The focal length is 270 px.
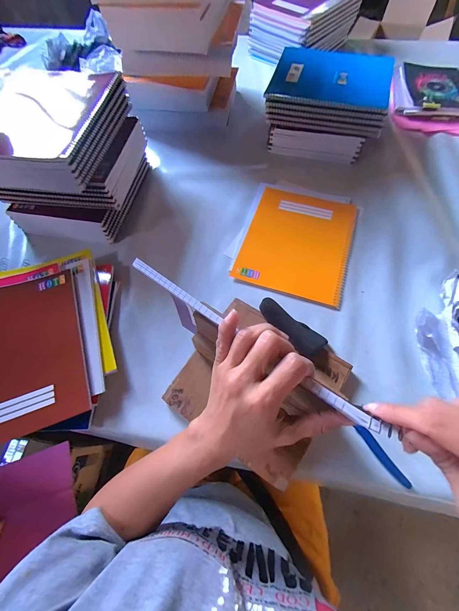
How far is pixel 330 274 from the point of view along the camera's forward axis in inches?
19.14

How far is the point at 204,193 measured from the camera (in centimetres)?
59.9

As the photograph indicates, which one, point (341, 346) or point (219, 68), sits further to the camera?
point (219, 68)

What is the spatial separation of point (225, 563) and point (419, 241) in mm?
584

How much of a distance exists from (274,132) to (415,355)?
549mm

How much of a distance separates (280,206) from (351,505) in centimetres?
108.8

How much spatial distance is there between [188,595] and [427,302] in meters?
0.50

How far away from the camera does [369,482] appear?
34.9 cm

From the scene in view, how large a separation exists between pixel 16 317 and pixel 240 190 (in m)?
0.50

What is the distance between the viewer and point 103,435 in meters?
0.39

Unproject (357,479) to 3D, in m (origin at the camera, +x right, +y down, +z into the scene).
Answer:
(0.170, 0.232, 0.352)

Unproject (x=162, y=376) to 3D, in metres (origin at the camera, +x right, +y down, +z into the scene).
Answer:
(-0.107, 0.115, 0.425)

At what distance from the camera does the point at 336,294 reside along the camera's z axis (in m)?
0.47

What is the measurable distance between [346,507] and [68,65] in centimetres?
176.2

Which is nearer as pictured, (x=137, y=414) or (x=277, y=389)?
(x=277, y=389)

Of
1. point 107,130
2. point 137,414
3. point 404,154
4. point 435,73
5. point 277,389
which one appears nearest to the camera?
point 277,389

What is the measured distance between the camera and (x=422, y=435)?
0.549ft

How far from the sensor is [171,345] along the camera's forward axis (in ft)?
1.48

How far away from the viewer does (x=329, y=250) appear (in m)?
0.51

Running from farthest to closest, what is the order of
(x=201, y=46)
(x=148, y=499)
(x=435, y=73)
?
(x=435, y=73) → (x=201, y=46) → (x=148, y=499)

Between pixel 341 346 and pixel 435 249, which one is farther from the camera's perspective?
pixel 435 249

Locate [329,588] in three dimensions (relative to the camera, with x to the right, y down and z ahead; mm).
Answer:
(152, 433, 405)

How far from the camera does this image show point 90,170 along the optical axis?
446 mm
